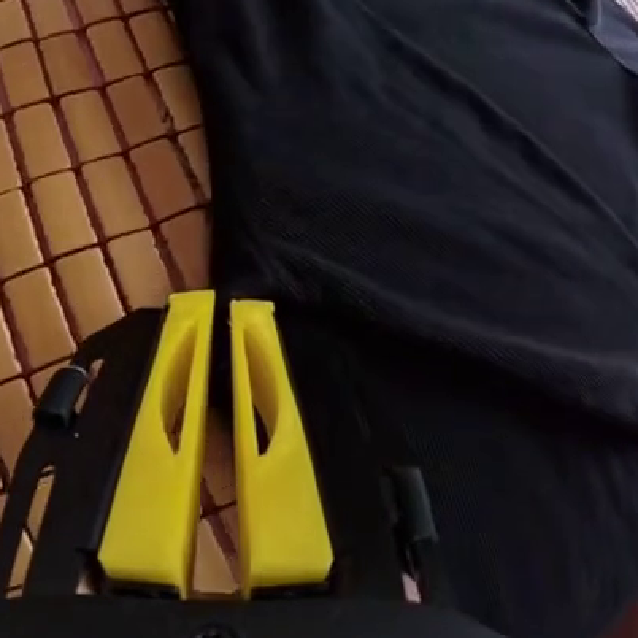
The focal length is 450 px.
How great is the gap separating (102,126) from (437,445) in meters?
0.199

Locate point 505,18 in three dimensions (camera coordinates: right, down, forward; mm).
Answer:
(137, -199, 254)

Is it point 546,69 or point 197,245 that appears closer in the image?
point 197,245

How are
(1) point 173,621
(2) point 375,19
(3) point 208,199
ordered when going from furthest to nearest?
(2) point 375,19 → (3) point 208,199 → (1) point 173,621

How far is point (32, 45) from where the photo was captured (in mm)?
155

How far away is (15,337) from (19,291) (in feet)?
0.059

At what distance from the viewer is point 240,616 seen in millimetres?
49

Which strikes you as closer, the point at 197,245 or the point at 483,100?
the point at 197,245

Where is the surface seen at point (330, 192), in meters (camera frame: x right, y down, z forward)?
(0.006, -0.052, 0.183)

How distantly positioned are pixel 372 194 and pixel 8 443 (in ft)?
0.581

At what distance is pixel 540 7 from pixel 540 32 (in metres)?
0.032

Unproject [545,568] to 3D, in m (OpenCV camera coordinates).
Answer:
(0.119, 0.124, 0.195)

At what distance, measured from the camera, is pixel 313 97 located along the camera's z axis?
189 mm

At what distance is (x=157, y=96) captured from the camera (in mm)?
175

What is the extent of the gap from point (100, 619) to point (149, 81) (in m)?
0.203

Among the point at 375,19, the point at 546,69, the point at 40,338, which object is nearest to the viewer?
the point at 40,338

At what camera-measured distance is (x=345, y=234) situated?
0.183 m

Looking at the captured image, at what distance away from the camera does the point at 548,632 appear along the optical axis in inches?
7.64

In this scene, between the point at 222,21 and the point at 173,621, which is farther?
the point at 222,21

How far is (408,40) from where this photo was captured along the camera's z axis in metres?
0.217

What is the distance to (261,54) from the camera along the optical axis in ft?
0.593

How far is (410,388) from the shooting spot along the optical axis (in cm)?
18.8

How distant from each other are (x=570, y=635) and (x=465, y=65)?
32.7 cm
